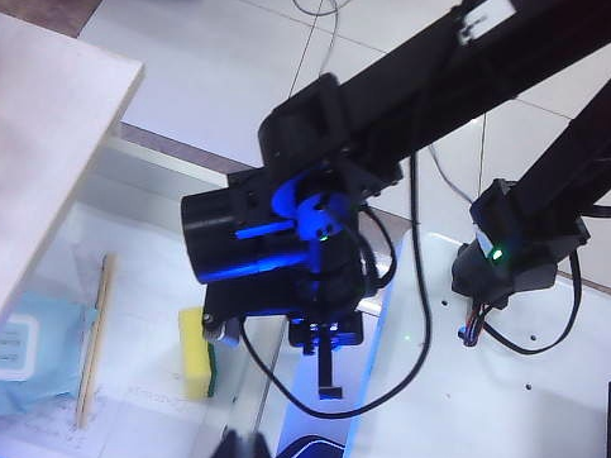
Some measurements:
[request] What is the distance between the camera and the drawer at (x=139, y=323)? Use cm. Reply in plain English.
[reply] Somewhere near 65 centimetres.
[request] What is the distance between the camera and the cleaning sponge at (x=192, y=352)? Use cm. Reply in plain English.
[reply] Somewhere near 55 centimetres.
[request] What is the distance between the camera and the spot at (x=248, y=52)? Use cm. Reply in plain English.
[reply] Somewhere near 171 centimetres.
[request] What is the distance between the camera and the spot at (x=146, y=270)? Use cm. Reply in plain English.
[reply] Somewhere near 68 centimetres.
[request] What is the distance between the camera and the spot at (x=248, y=160)? Use cm. Reply in plain English.
[reply] Somewhere near 152 centimetres.
[request] What is the distance between the camera and the spot at (x=459, y=200)? Use cm. Reply in plain English.
[reply] Somewhere near 161 centimetres.
[request] Which one's further back, the spot at (x=237, y=46) or the spot at (x=407, y=327)? Reply in plain English.
[reply] The farther one is the spot at (x=237, y=46).
[request] Camera distance of the spot at (x=600, y=237)? Use cm. Reply in plain English.
[reply] The spot at (x=600, y=237) sits about 165 centimetres away.
